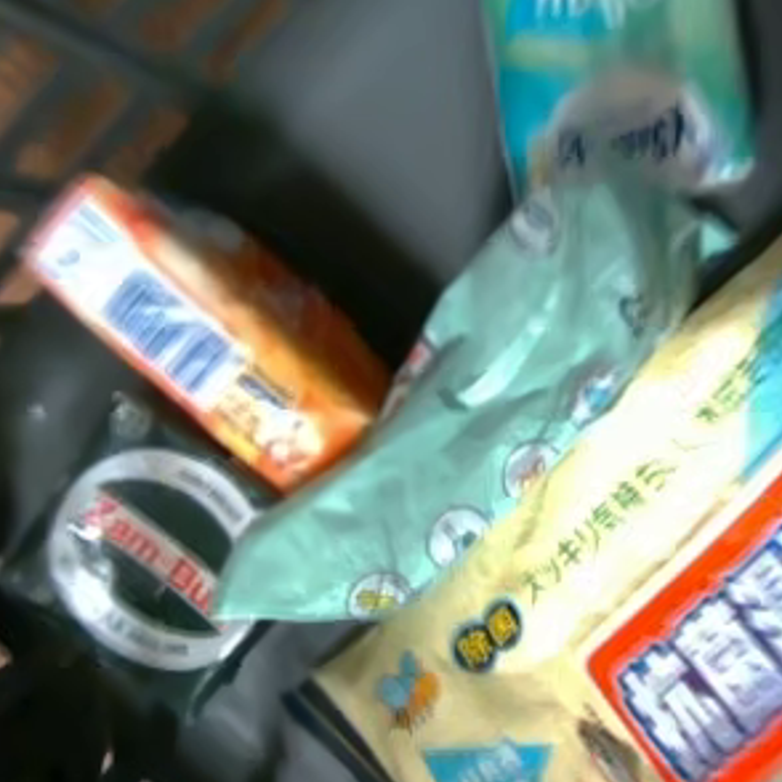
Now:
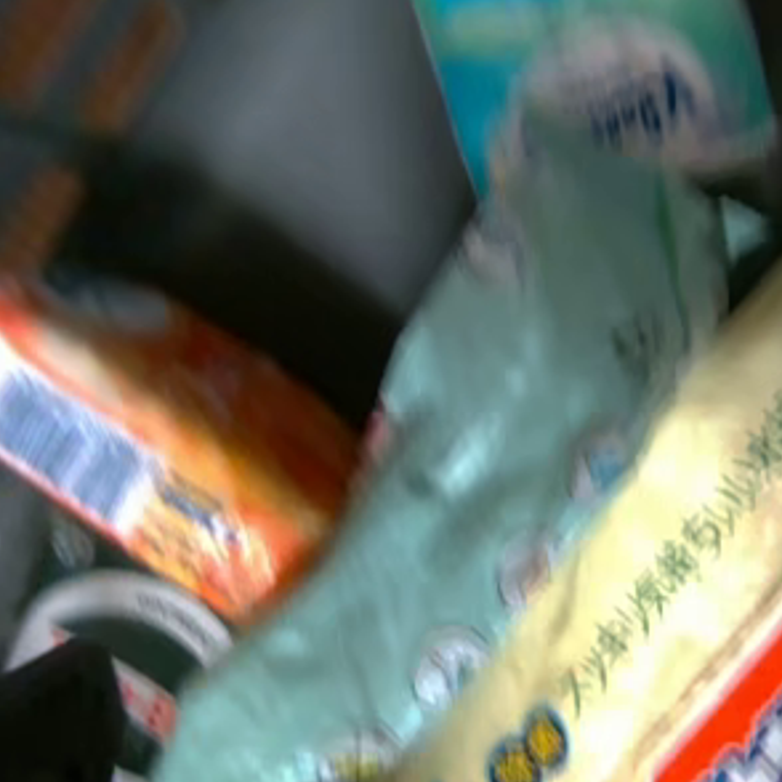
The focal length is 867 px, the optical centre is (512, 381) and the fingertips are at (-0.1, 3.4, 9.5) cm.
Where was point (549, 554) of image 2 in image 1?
[546, 463]
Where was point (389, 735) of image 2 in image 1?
[403, 584]
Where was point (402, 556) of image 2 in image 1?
[430, 449]
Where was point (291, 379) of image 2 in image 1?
[334, 308]
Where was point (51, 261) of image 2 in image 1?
[143, 182]
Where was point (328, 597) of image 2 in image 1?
[369, 470]
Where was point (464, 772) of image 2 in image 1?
[431, 646]
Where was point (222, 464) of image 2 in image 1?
[292, 362]
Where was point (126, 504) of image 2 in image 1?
[209, 383]
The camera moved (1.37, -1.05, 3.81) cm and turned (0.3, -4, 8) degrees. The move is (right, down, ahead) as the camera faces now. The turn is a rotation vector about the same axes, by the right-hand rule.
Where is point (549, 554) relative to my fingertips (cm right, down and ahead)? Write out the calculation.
In image 1: (546, 463)
Lens distortion: small
Without the rotation = (546, 463) rotated by (-0.3, 4, -8) degrees = (618, 458)
Shift in y = 458 - 554 = -96 px
Pixels from centre = 458 - 381 = 77 px
Depth = (focal length * move down - pixels from centre * move ahead) / shift = (867 * (-1.05) - 77 * 3.81) / (-96) = (-910.35 - 293.37) / (-96) = -1203.72 / (-96) = 12.5 cm
Right of the camera = (x - centre x) * depth / focal length = (549 - 512) * 12.5 / 867 = 0.5 cm
Down from the camera = (y - centre y) * depth / focal length = (554 - 381) * 12.5 / 867 = 2.5 cm
Offset = (right, down, depth) - fingertips = (0.5, 2.5, 12.5) - (-0.1, 3.4, 9.5) = (0.6, -0.9, 3.0) cm
Between the fingers? no
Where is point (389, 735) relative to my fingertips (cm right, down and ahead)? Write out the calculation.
In image 1: (403, 584)
Lens distortion: small
Without the rotation = (403, 584) rotated by (-0.3, 4, -8) degrees = (493, 597)
Shift in y = 597 - 735 = -138 px
Pixels from centre = 597 - 381 = 216 px
Depth = (focal length * move down - pixels from centre * move ahead) / shift = (867 * (-1.05) - 216 * 3.81) / (-138) = (-910.35 - 822.96) / (-138) = -1733.31 / (-138) = 12.6 cm
Right of the camera = (x - centre x) * depth / focal length = (389 - 512) * 12.6 / 867 = -1.8 cm
Down from the camera = (y - centre y) * depth / focal length = (735 - 381) * 12.6 / 867 = 5.1 cm
Offset = (right, down, depth) - fingertips = (-1.8, 5.1, 12.6) - (-0.1, 3.4, 9.5) = (-1.7, 1.7, 3.1) cm
Between the fingers? no
